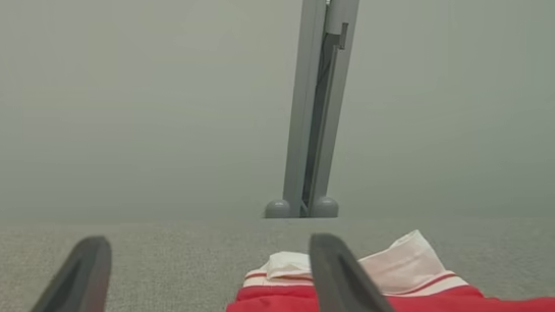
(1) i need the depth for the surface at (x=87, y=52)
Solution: 25.6 in
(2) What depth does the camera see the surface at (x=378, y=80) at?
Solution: 28.8 in
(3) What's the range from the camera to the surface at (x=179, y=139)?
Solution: 28.2 in
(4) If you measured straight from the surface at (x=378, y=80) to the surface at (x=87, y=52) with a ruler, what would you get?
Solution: 15.6 in
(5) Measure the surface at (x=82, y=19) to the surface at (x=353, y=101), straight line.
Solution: 15.0 in
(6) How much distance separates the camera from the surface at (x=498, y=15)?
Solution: 28.1 in
